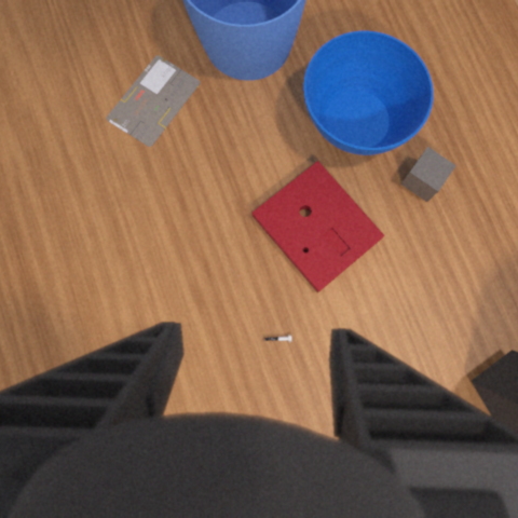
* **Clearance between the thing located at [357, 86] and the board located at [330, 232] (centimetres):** 2.0
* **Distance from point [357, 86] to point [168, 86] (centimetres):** 19.0
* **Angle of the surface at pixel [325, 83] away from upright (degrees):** 28
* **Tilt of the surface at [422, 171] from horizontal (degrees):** 0
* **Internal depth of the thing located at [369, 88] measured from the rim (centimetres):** 5.6
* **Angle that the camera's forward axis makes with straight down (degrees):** 11
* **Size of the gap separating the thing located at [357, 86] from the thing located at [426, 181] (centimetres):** 2.1
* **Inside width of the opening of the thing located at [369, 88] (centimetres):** 11.2
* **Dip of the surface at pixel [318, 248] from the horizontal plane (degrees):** 0
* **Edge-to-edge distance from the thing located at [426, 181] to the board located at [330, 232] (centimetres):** 5.2
